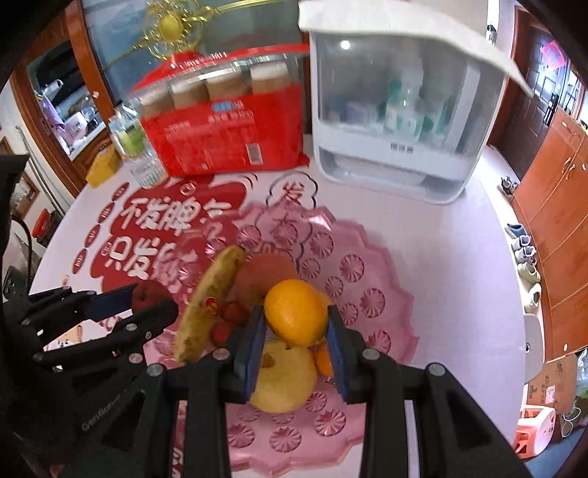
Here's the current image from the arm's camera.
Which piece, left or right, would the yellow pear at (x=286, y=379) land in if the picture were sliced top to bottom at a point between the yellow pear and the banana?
right

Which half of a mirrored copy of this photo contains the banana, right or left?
right

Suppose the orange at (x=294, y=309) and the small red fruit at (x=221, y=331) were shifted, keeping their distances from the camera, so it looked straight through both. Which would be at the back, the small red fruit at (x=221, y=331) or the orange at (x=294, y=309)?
the small red fruit

